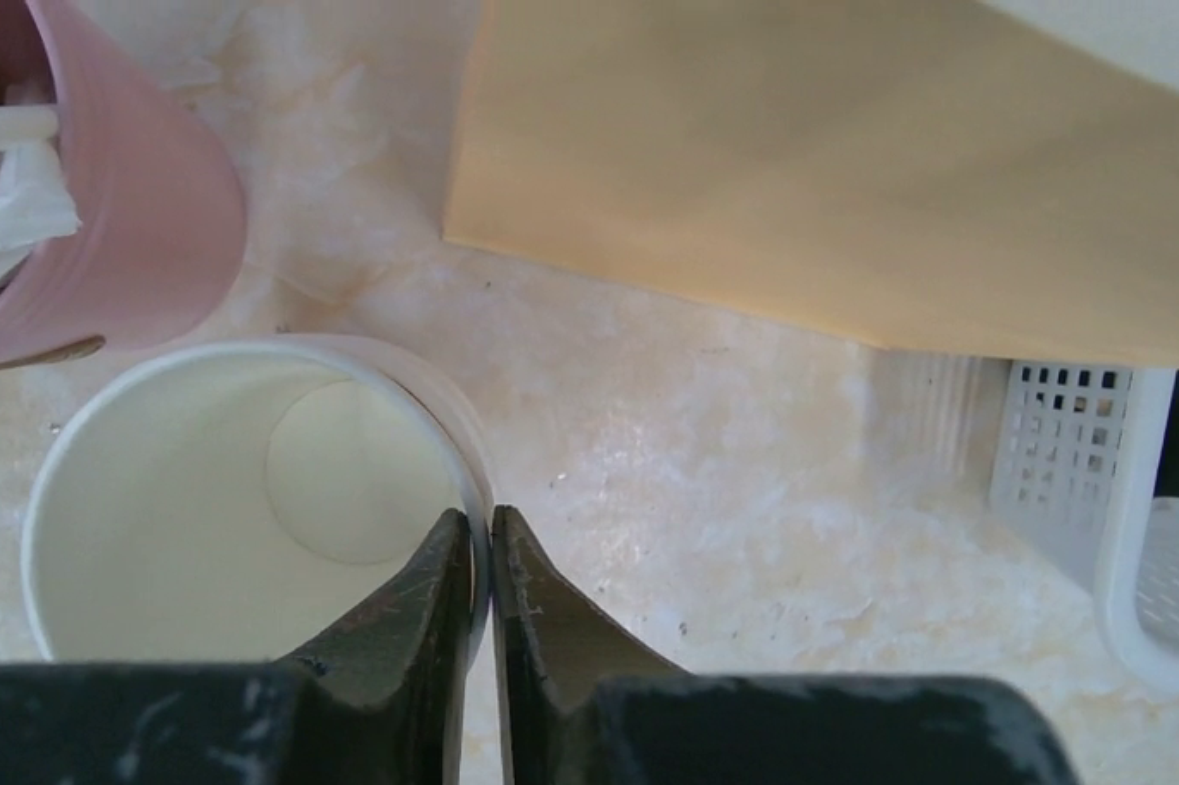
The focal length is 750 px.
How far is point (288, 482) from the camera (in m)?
0.222
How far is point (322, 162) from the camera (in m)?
0.303
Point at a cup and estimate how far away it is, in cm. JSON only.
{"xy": [250, 481], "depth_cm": 20.9}
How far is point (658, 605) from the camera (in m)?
0.343
